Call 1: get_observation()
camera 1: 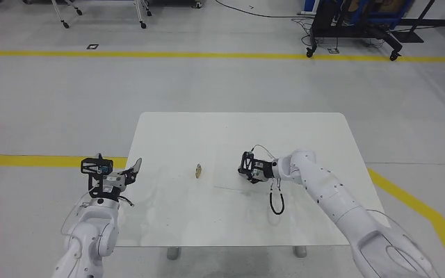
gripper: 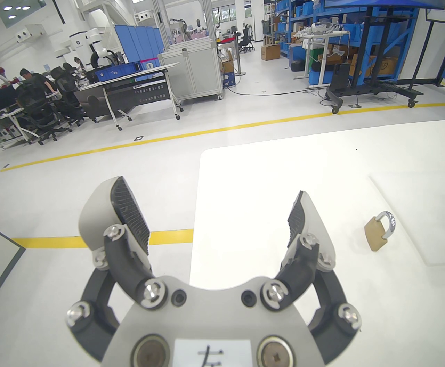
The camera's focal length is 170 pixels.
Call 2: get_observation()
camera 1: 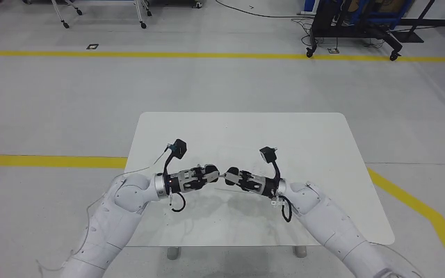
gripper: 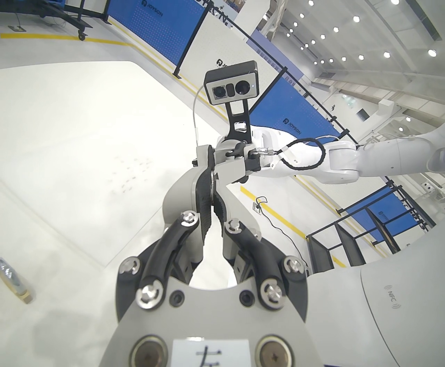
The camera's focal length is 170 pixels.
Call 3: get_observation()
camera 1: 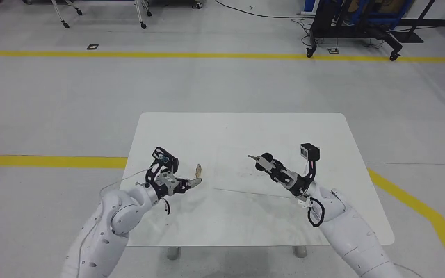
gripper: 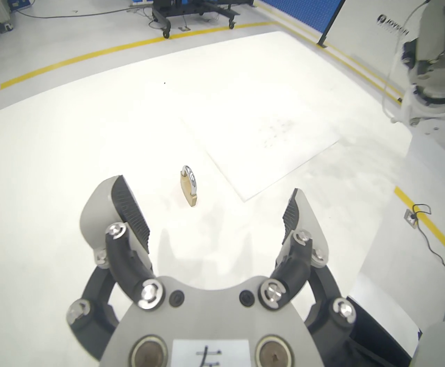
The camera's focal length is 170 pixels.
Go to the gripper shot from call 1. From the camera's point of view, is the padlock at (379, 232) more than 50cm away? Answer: No.
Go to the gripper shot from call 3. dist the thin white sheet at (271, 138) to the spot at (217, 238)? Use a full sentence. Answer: The spot at (217, 238) lies at a distance from the thin white sheet at (271, 138) of about 22cm.
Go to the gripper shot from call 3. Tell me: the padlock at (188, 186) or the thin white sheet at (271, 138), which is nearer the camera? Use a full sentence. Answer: Comparing the padlock at (188, 186) and the thin white sheet at (271, 138), the smaller distance from the camera belongs to the padlock.
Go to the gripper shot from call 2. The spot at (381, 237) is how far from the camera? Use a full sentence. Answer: By my estimate, the spot at (381, 237) is 429cm from the camera.
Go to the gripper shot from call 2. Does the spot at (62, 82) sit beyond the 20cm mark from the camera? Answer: Yes.
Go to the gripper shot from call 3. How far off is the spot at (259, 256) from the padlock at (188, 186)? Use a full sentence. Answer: The real-world distance between the padlock at (188, 186) and the spot at (259, 256) is approximately 14cm.
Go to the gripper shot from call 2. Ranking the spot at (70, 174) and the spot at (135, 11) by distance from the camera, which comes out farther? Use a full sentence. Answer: Between the spot at (70, 174) and the spot at (135, 11), the more distant from the lens is the spot at (135, 11).
